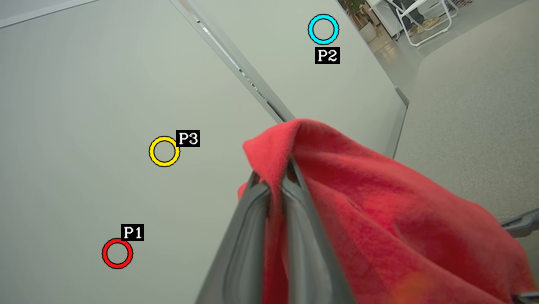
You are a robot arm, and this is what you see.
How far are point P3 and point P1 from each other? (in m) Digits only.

0.215

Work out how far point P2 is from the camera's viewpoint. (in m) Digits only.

0.942

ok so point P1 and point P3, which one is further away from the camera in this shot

point P3

